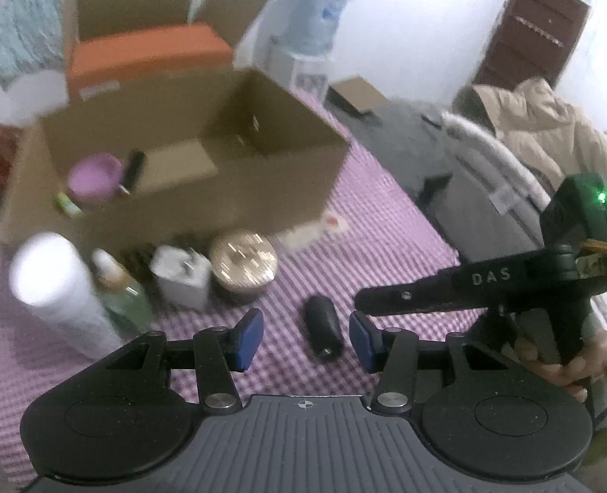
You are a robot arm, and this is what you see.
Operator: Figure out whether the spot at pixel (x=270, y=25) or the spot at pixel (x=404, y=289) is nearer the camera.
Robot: spot at pixel (x=404, y=289)
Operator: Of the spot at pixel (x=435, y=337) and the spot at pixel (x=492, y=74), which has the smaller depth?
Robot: spot at pixel (x=435, y=337)
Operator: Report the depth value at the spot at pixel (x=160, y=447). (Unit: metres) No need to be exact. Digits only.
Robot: 0.04
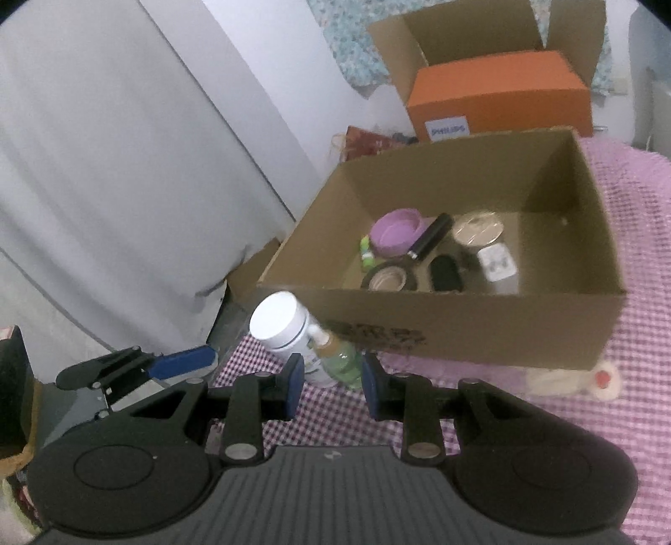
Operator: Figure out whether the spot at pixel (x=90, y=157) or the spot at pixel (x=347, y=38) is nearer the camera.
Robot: spot at pixel (x=90, y=157)
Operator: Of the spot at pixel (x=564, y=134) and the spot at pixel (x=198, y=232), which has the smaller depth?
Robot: spot at pixel (x=564, y=134)
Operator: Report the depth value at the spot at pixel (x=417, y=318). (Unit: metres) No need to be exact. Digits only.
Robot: 0.23
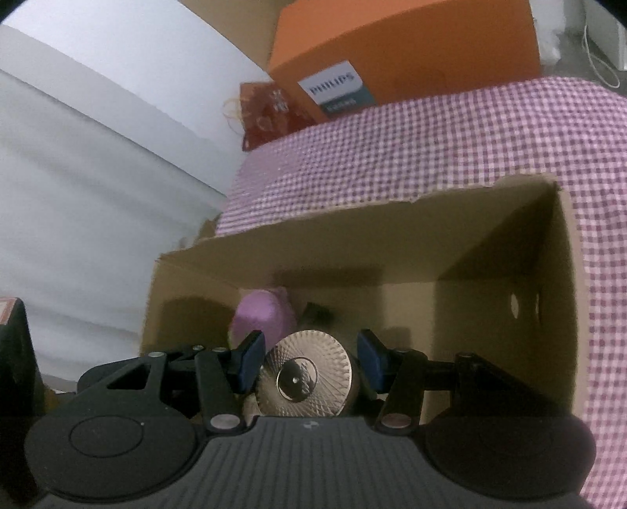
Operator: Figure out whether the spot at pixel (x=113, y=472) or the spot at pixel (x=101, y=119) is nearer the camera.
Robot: spot at pixel (x=113, y=472)
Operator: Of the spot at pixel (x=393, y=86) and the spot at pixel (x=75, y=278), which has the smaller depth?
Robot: spot at pixel (x=393, y=86)
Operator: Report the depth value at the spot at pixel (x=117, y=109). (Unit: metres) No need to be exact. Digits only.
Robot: 0.71
